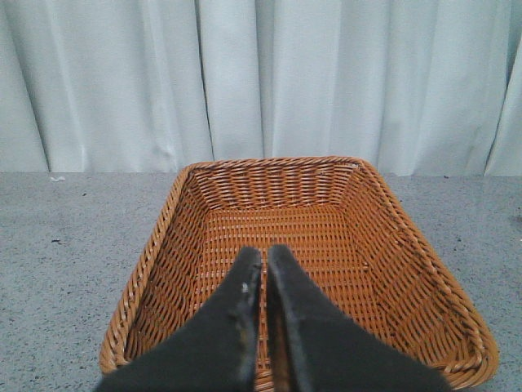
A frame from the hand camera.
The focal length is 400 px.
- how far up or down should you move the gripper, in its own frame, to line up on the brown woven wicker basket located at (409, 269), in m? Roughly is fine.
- Down: 0.12 meters
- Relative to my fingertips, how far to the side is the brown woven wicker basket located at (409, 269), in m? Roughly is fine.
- Right: 0.13 meters
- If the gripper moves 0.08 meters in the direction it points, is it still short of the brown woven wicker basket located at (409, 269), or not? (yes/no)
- Yes
